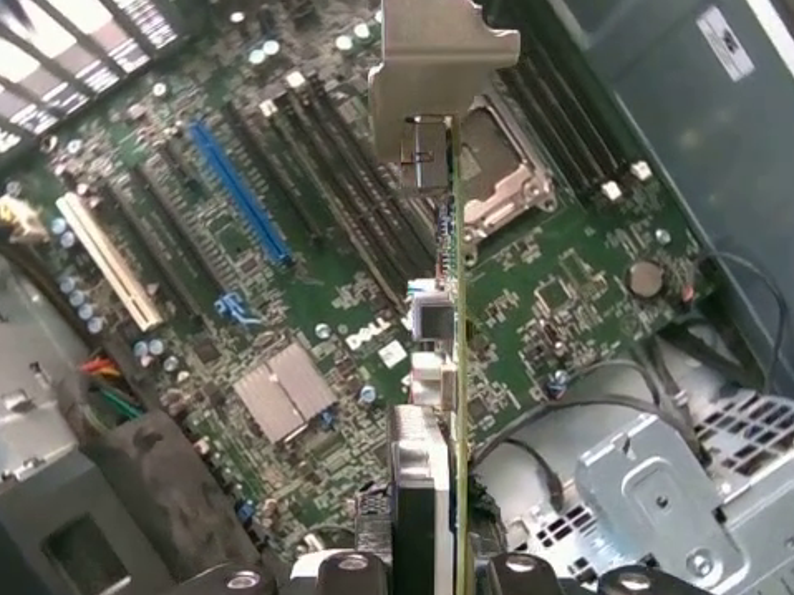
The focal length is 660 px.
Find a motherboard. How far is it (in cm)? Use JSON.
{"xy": [219, 224], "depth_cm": 37.1}
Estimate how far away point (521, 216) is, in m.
0.377
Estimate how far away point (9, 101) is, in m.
0.318
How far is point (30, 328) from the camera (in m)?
0.329
